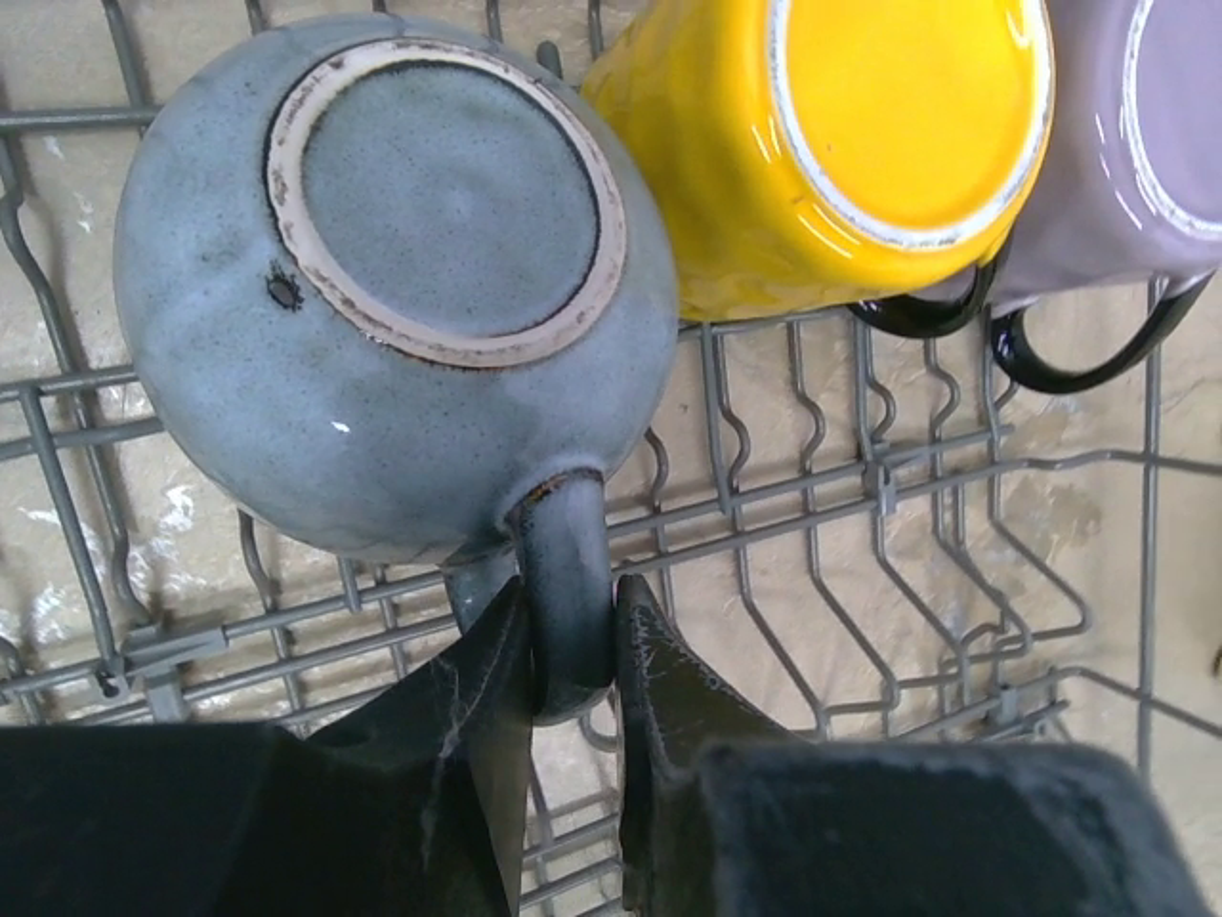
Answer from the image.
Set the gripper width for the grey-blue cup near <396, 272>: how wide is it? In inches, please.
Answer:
3.5
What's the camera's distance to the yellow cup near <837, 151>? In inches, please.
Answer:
5.4
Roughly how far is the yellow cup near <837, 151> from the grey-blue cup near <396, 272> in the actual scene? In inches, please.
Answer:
3.3
